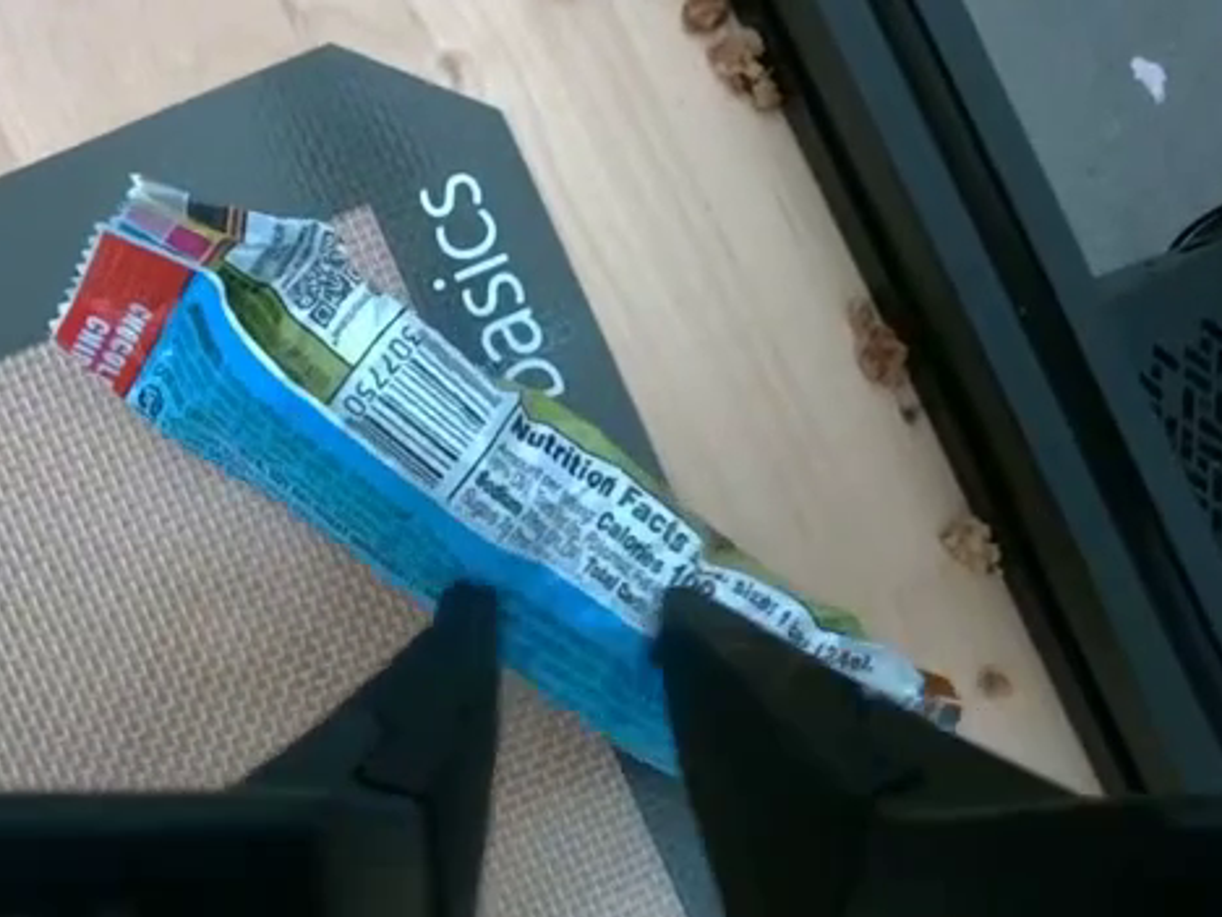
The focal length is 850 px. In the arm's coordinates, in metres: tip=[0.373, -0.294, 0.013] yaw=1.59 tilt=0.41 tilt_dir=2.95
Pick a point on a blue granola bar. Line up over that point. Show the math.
Blue granola bar: at (340, 416)
Going straight down, the gripper lands at: (582, 619)
Offset right in the picture ≈ -0.031 m
Offset up in the picture ≈ 0.025 m
Picture right, in the arm's axes = (cos(yaw), sin(yaw)) = (cos(1.59), sin(1.59)) = (-0.019, 1.000)
Picture up, in the arm's axes = (-sin(yaw), cos(yaw)) = (-1.000, -0.019)
Move = offset right × picture right + offset up × picture up = -0.031 × (-0.019, 1.000) + 0.025 × (-1.000, -0.019) = (-0.024, -0.031) m
New position = tip + move = (0.373, -0.294) + (-0.024, -0.031) = (0.349, -0.325) m
Distance to move = √((-0.024)² + (-0.031)²) = 0.039 m
Lined up before the move (within 0.02 m)? 0.039 ≥ 0.02, so no
